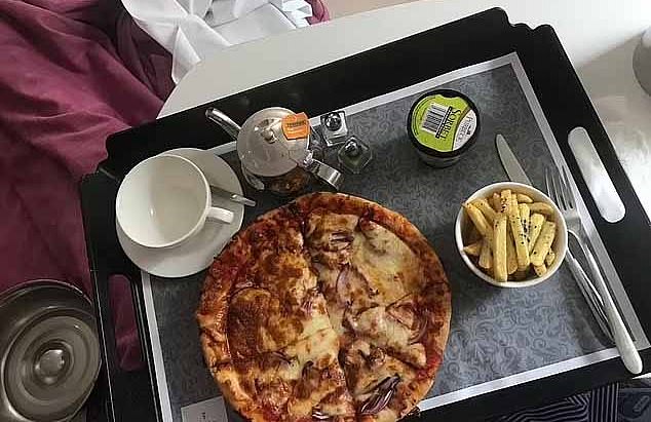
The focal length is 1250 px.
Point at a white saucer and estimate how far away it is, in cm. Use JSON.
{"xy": [202, 239], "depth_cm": 123.9}
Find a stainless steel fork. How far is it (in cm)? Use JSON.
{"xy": [582, 239], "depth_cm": 118.2}
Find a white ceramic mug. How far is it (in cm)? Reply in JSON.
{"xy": [165, 202], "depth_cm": 124.4}
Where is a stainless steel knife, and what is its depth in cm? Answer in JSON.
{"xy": [571, 261], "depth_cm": 117.3}
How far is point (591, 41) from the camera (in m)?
1.286
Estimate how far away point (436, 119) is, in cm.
120.3
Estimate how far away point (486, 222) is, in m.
1.155
